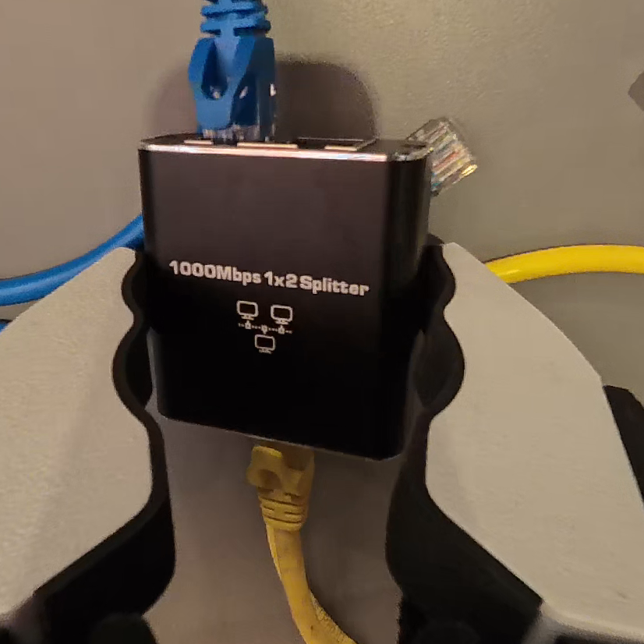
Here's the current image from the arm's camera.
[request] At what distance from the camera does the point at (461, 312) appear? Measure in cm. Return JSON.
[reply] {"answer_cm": 11}
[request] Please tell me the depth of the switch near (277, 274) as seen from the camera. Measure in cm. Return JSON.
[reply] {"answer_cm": 11}
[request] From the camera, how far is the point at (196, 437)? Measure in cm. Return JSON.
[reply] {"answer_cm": 17}
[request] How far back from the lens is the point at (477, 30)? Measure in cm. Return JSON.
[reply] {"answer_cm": 13}
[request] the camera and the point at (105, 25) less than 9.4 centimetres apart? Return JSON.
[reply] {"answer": false}
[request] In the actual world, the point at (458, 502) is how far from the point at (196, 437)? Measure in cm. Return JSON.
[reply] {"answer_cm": 11}
